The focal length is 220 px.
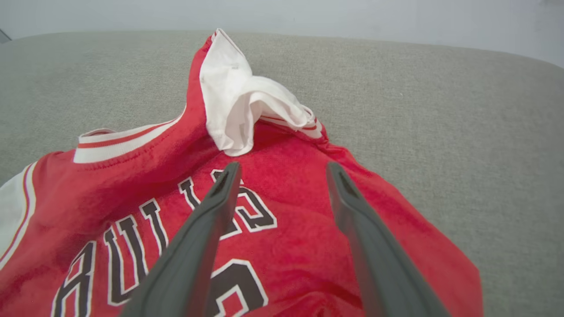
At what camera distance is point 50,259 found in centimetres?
13.7

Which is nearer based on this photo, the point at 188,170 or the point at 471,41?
the point at 188,170

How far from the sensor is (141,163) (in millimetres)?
149

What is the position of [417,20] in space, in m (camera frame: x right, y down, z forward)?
(0.259, -0.259, 0.397)

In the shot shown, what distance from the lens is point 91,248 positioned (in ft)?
0.482

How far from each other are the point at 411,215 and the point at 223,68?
182mm

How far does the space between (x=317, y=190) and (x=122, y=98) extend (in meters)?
0.246

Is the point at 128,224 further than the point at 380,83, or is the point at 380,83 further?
the point at 380,83

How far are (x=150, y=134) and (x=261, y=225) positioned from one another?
0.104m

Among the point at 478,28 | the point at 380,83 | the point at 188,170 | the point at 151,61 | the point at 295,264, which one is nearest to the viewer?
the point at 295,264

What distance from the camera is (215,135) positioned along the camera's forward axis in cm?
16.8

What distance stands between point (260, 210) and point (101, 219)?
0.113 meters

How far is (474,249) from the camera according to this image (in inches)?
5.64

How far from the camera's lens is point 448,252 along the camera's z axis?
0.443 feet

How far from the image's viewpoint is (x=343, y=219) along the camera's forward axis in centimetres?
8.4

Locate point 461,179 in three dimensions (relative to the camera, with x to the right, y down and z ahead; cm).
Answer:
(14.6, 1.9, 17.0)

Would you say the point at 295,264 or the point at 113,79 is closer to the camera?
the point at 295,264

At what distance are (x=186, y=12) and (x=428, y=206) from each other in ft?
1.929

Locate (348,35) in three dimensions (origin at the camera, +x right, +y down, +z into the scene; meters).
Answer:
(0.142, -0.255, 0.450)

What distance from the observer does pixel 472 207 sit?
15.8cm

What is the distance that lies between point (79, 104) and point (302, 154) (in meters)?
0.273

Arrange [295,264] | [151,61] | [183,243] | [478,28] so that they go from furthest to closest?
[478,28] > [151,61] > [295,264] > [183,243]

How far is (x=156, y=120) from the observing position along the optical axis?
0.220 meters
